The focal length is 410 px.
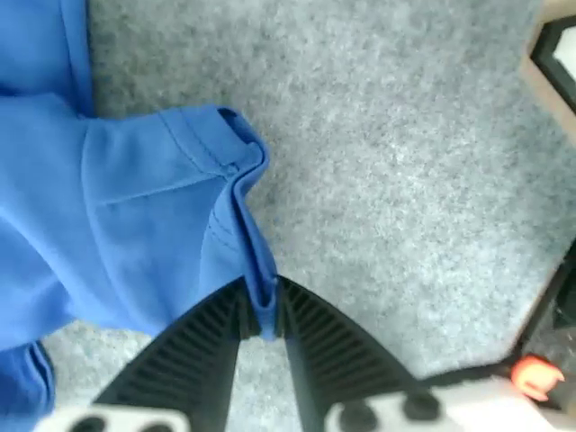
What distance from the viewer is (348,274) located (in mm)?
189

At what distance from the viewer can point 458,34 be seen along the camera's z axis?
153 mm

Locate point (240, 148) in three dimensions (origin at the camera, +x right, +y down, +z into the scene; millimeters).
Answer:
(-17, -26, 153)

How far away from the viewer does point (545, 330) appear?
0.625 ft

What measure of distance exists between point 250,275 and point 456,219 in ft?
0.33

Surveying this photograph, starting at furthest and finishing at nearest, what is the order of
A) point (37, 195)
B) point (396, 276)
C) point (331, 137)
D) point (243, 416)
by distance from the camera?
point (243, 416) > point (396, 276) > point (331, 137) > point (37, 195)

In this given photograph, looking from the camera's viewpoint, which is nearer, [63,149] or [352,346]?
[352,346]

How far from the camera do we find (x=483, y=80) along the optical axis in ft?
0.52

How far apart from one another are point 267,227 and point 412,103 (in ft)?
0.26

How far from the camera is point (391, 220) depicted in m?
0.18

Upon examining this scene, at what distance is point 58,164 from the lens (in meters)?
0.15

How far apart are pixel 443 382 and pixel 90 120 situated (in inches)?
7.88

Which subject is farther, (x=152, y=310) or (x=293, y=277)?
(x=293, y=277)

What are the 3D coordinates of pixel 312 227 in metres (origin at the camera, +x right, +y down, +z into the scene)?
(0.012, 0.005, 0.182)

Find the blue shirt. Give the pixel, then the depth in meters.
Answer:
(127, 207), 0.152 meters

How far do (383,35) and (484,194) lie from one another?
0.256 ft

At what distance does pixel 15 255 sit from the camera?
0.529ft

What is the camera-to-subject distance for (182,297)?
0.536 feet
